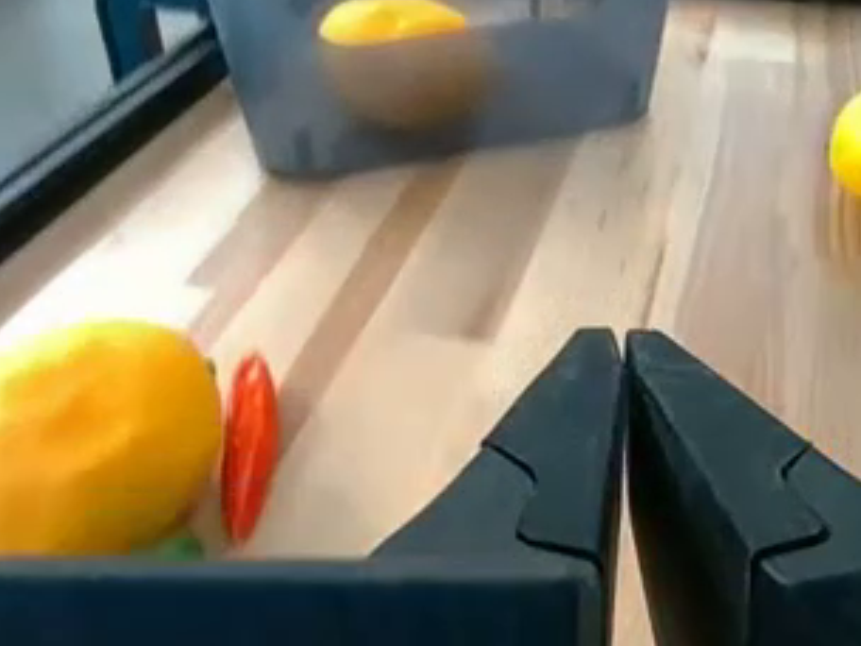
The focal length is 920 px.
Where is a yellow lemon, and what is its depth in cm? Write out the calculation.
Location: (403, 52)
Opposite edges: (324, 62), (488, 62)
Size in pixels = 488 − 324 = 164 px
Physical size ≈ 6.6 cm
Distance from the camera = focal length × physical size ÷ size in pixels = 920 × 6.6 ÷ 164 = 37.0 cm
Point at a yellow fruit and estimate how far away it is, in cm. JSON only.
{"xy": [58, 460], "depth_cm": 20.0}
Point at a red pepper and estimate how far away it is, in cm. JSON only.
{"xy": [250, 426], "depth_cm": 25.2}
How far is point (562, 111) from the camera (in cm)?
40.6
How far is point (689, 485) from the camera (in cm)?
7.3
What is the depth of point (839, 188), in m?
0.37
